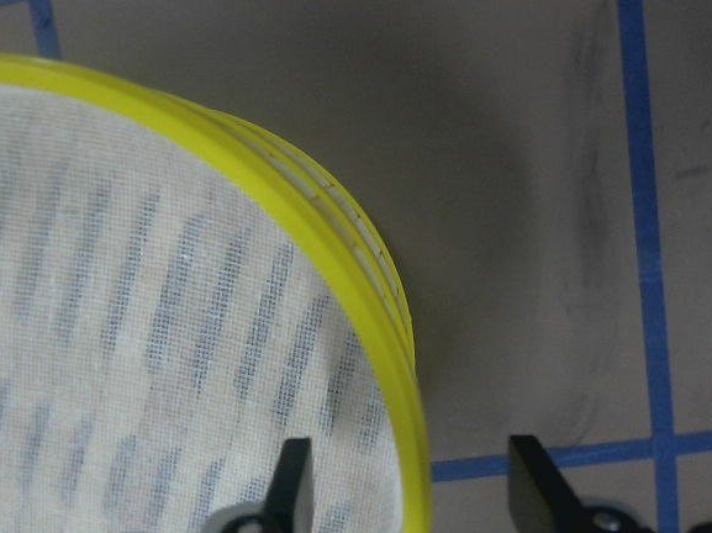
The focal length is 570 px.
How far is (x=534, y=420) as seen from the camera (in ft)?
0.835

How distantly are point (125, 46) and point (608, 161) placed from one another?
0.208 m

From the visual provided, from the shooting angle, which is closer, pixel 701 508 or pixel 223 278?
pixel 223 278

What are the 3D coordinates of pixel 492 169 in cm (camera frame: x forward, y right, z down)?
(23.7, 5.8, -4.1)

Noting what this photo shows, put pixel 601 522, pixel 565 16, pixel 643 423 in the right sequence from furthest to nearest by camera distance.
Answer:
1. pixel 643 423
2. pixel 565 16
3. pixel 601 522

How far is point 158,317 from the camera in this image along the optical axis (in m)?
0.166

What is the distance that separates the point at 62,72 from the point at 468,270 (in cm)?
16.9

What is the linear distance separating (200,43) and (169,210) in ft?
0.369

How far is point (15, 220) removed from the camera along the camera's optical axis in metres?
0.170

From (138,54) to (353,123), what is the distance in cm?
9.5

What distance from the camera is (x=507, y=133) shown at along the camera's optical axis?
23.4 cm

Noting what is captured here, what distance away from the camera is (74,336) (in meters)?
0.171

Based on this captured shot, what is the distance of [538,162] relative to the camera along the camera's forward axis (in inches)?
9.27

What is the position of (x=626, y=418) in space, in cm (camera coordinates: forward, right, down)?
(25.2, 12.0, 6.8)

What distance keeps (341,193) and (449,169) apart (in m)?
0.047

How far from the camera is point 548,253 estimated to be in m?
0.242

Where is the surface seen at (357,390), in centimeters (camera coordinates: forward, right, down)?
(16.1, 0.0, 3.5)

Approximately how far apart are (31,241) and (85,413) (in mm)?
54

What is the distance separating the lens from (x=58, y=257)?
0.555ft

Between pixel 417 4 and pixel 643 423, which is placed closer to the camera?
pixel 417 4

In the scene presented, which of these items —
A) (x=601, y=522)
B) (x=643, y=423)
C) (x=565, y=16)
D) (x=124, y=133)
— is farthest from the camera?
(x=643, y=423)

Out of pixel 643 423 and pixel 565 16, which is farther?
pixel 643 423

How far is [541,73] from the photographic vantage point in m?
0.229
